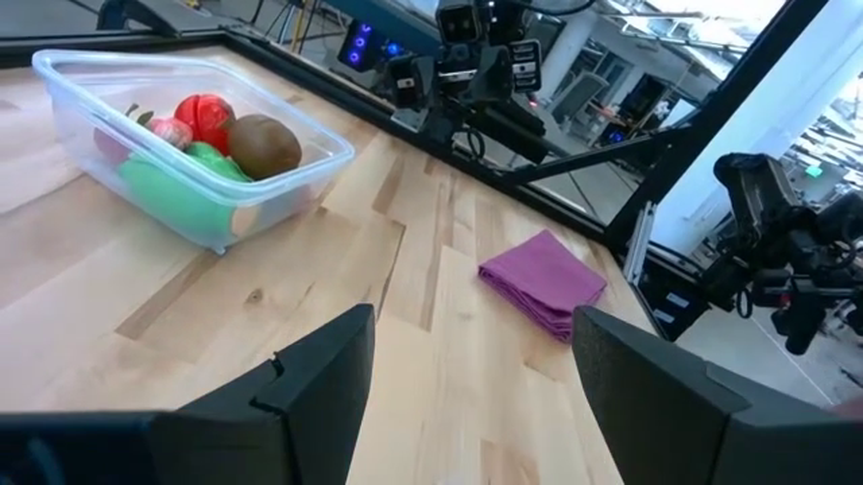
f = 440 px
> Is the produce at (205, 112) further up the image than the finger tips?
Yes.
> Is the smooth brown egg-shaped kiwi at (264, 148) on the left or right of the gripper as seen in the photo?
Left.
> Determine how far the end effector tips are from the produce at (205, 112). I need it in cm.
~36.6 cm.
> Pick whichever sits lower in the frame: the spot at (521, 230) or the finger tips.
The finger tips.
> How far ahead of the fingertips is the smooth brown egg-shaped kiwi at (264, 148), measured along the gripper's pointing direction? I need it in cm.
~28.5 cm.
